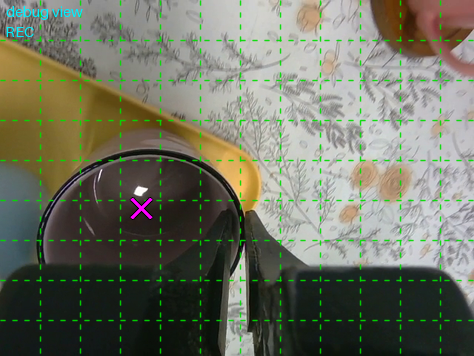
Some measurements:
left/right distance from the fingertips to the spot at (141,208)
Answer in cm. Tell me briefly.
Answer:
From here, 6.3 cm to the left.
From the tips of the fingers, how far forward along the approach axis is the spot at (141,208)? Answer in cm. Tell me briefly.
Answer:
Close to 2.6 cm.
